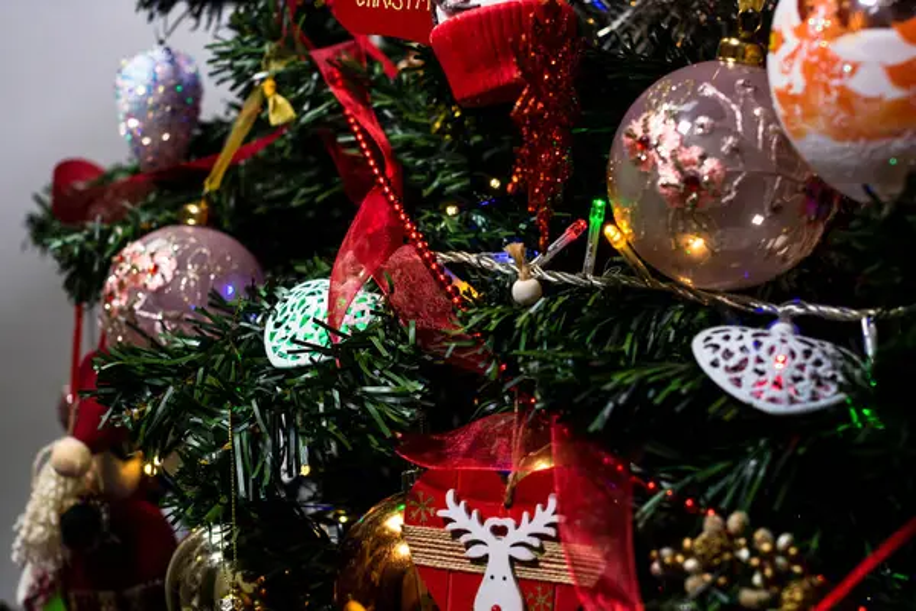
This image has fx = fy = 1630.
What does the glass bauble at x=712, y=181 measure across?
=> 8.0 centimetres
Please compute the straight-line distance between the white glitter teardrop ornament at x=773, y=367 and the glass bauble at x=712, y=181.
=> 7.5 centimetres
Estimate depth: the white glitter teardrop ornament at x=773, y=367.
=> 53.9 centimetres
